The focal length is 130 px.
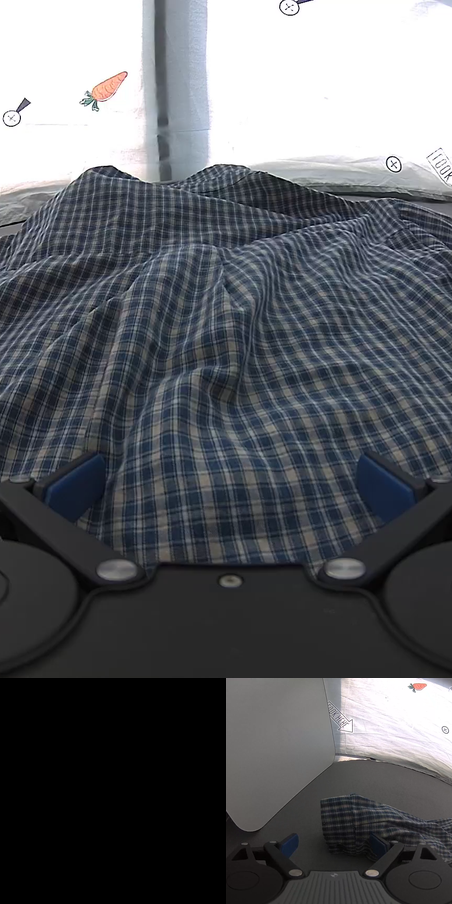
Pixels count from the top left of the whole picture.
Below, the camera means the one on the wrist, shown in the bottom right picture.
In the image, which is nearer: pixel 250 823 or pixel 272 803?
pixel 250 823

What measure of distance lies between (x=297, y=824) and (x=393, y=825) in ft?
0.570

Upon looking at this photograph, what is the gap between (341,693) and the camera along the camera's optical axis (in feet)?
1.158

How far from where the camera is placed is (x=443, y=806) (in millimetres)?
262

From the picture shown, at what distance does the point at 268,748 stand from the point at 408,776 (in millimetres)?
388

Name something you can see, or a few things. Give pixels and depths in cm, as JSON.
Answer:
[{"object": "pale grey rounded board", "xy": [264, 747], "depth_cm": 20.9}, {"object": "dark grey tabletop", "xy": [302, 817], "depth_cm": 25.1}, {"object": "blue-and-white checked shirt sleeve", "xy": [351, 822], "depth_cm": 16.5}]

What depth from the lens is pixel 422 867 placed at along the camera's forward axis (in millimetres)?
49

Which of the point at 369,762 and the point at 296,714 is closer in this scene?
the point at 296,714

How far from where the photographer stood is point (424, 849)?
0.234ft

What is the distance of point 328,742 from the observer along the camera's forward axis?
389mm

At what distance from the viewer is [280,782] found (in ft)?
0.862

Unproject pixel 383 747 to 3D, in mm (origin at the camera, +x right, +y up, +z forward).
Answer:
(159, 158, 433)

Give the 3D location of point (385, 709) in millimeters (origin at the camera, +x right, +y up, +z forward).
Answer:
(155, 277, 356)

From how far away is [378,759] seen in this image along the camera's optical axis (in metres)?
0.449

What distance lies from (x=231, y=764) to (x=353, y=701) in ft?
1.317

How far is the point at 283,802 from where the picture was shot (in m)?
0.278

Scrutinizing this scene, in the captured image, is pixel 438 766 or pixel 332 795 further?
pixel 438 766

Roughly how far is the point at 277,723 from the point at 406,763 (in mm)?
421
